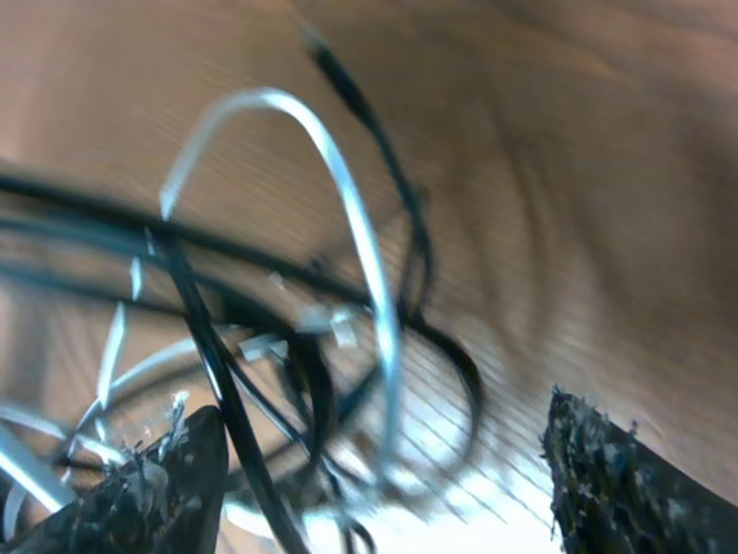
Estimate how far from the lens point (48,413) is.
(A) 34.7 centimeters
(B) 59.3 centimeters
(C) 20.3 centimeters
(D) 11.9 centimeters
=> A
I'd like to know which is nearer the camera: point (85,179) or point (228,217).
(A) point (85,179)
(B) point (228,217)
=> B
how far between point (48,413) and point (228,217)
(A) 20.4 centimeters
(B) 7.0 centimeters
(C) 12.0 centimeters
=> A
Please verify whether the lens is less than 8 centimeters from point (520,434).
(A) Yes
(B) No
=> B
Estimate the distance between the camera and point (523,357).
(A) 27.0 centimeters
(B) 17.9 centimeters
=> B
Find the distance between point (89,191) and the camera.
(A) 56.4 centimeters
(B) 36.9 centimeters
=> B
the depth at point (152,137)?
(A) 124.6 centimeters
(B) 17.5 centimeters
(C) 33.6 centimeters
(D) 64.7 centimeters
=> C
